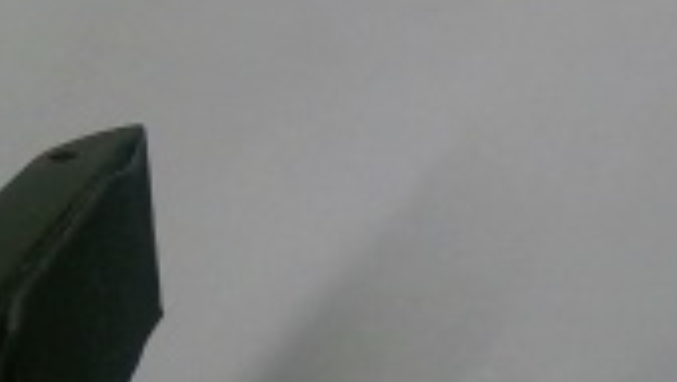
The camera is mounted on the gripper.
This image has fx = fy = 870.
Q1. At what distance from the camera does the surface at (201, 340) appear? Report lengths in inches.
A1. About 6 in from the camera.

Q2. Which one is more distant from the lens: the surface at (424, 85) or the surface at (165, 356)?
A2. The surface at (424, 85) lies farther out.

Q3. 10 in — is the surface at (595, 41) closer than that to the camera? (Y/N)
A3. Y

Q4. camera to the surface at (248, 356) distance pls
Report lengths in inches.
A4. I'd say 6 in.

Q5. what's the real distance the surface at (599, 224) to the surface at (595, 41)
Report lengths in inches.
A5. Estimated: 2 in.

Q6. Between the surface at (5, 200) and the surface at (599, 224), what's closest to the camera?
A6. That would be the surface at (5, 200).

